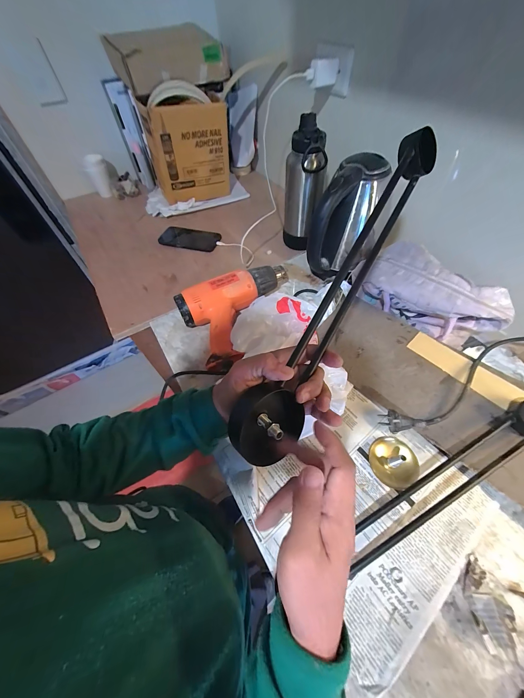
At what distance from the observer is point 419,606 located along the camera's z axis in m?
0.290

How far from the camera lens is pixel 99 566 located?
0.196m

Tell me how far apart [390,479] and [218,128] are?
92.5 centimetres

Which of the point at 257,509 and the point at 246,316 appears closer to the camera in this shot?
the point at 257,509

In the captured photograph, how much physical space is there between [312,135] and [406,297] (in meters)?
0.367

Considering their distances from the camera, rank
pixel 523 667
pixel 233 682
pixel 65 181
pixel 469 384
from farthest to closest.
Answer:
pixel 65 181 → pixel 469 384 → pixel 523 667 → pixel 233 682

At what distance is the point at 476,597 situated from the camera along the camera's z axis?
298 mm

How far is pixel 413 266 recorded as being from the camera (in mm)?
419

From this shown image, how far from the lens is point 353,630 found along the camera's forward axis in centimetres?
28.3

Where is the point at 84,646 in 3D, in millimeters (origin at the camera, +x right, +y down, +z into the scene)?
(-116, 195, 165)

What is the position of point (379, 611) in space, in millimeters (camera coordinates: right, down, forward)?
(135, 303, 291)

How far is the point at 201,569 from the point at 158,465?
0.395 ft

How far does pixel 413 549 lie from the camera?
0.319m

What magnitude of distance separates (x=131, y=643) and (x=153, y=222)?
0.890 meters

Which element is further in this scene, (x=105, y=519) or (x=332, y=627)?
(x=105, y=519)

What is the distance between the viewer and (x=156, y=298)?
59.6cm

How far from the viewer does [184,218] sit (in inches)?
30.60

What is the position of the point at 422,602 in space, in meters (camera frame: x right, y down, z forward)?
(0.185, 0.293, 0.292)

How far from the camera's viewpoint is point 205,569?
0.934 ft

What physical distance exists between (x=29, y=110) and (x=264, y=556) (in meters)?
1.134

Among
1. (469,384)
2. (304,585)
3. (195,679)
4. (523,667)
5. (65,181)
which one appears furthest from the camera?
(65,181)

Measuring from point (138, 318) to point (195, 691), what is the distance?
1.781 ft

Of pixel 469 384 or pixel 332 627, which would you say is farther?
pixel 469 384
